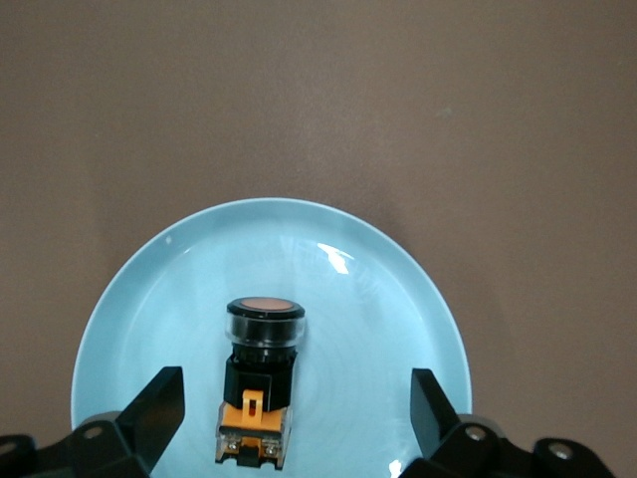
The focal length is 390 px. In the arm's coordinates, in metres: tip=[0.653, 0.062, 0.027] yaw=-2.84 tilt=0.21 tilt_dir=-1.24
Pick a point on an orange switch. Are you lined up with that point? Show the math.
Orange switch: pixel (260, 378)
Spot straight below the gripper: (301, 374)
Error right in the image ≈ -0.015 m
Error up in the image ≈ 0.006 m
Image right, in the arm's axes = (cos(yaw), sin(yaw)) = (cos(-2.84), sin(-2.84)) = (-0.955, -0.297)
Image up, in the arm's axes = (-sin(yaw), cos(yaw)) = (0.297, -0.955)
Move = error right × image right + error up × image up = -0.015 × (-0.955, -0.297) + 0.006 × (0.297, -0.955) = (0.016, -0.001) m
Goal = tip + move = (0.653, 0.062) + (0.016, -0.001) = (0.669, 0.061) m
Length of the move = √(0.016² + (-0.001)²) = 0.016 m
Lined up (within 0.02 m)? 0.016 < 0.02, so yes
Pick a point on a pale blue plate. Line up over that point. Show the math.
Pale blue plate: pixel (180, 300)
Spot straight below the gripper: (301, 374)
Error right in the image ≈ -0.061 m
Error up in the image ≈ 0.038 m
Image right, in the arm's axes = (cos(yaw), sin(yaw)) = (cos(-2.84), sin(-2.84)) = (-0.955, -0.297)
Image up, in the arm's axes = (-sin(yaw), cos(yaw)) = (0.297, -0.955)
Move = error right × image right + error up × image up = -0.061 × (-0.955, -0.297) + 0.038 × (0.297, -0.955) = (0.070, -0.018) m
Goal = tip + move = (0.653, 0.062) + (0.070, -0.018) = (0.723, 0.044) m
Length of the move = √(0.070² + (-0.018)²) = 0.072 m
Already lined up (within 0.02 m)? 0.072 ≥ 0.02, so no
